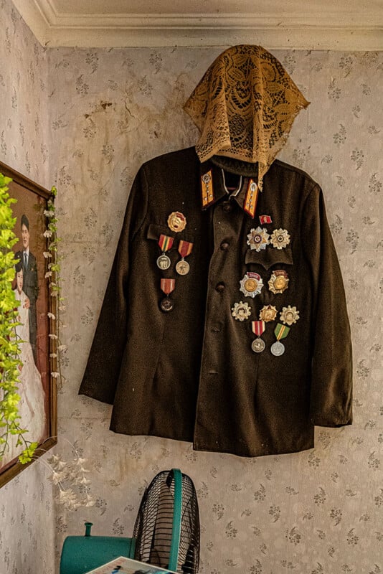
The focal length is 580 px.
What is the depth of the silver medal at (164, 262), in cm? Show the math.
Edges: (163, 253), (163, 270)
Physical span ≈ 6.2 cm
Apparent span = 270 - 253 = 17 px
Depth = focal length × physical span / apparent span = 580 × 6.2 / 17 = 211.5 cm
